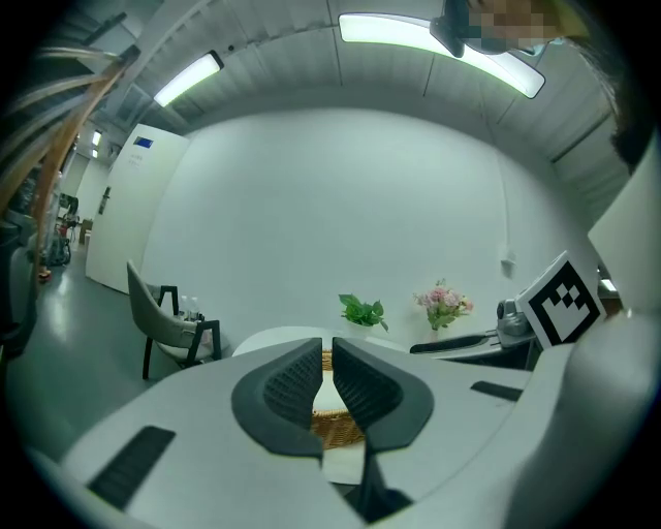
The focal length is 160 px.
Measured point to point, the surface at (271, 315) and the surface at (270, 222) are 54.2 cm apart.
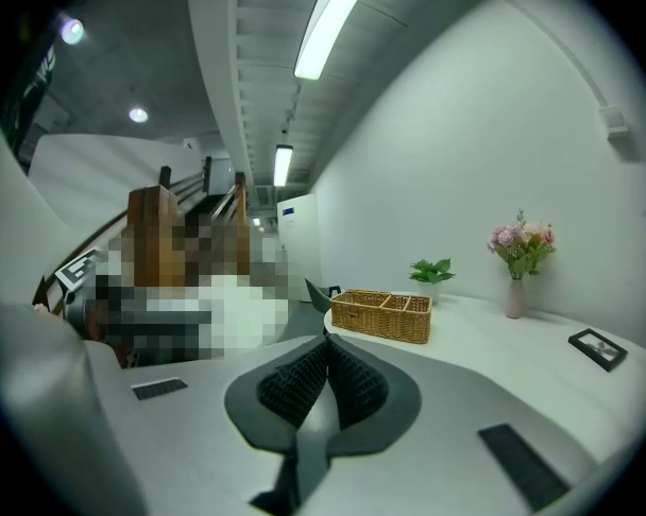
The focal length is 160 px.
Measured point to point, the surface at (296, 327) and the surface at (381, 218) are 185.8 cm apart.
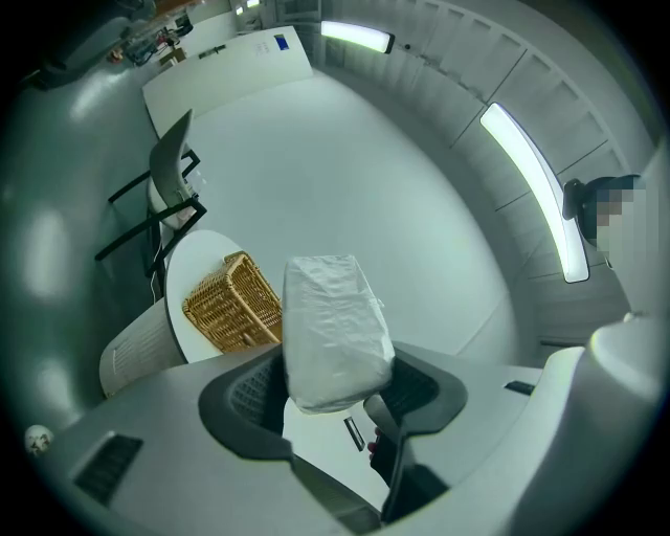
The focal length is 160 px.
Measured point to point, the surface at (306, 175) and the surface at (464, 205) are 122.7 cm apart.
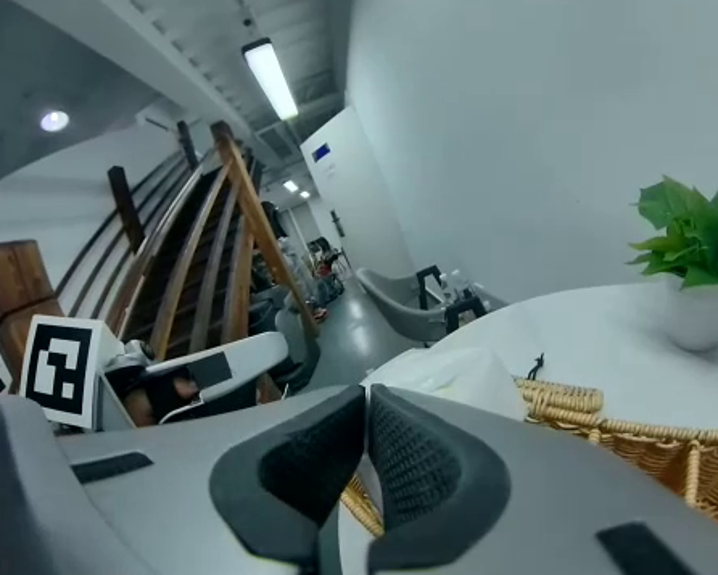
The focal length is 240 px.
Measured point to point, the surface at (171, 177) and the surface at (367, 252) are 363.4 cm apart.
